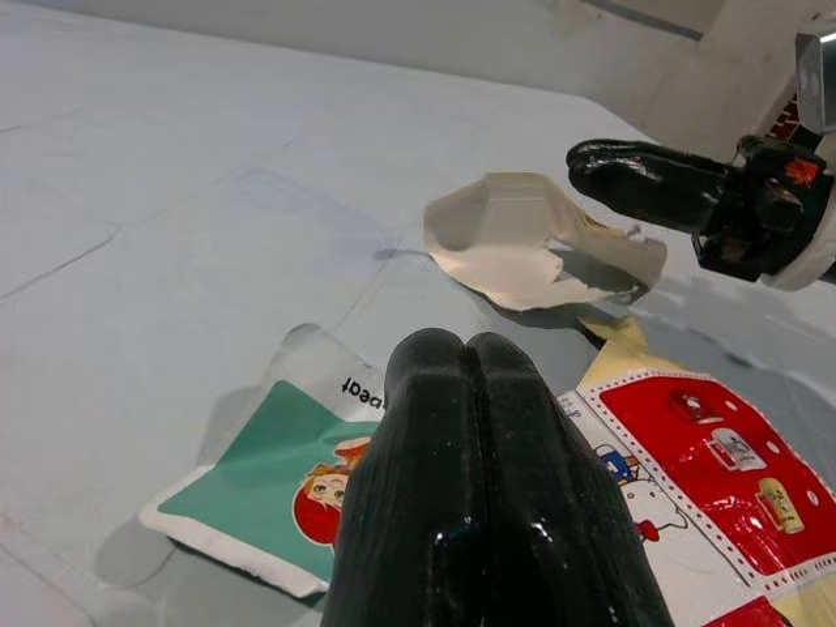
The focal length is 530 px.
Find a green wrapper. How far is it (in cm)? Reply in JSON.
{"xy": [268, 482], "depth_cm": 14.5}
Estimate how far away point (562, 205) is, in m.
0.26
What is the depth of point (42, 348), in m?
0.18
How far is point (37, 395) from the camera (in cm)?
16.1
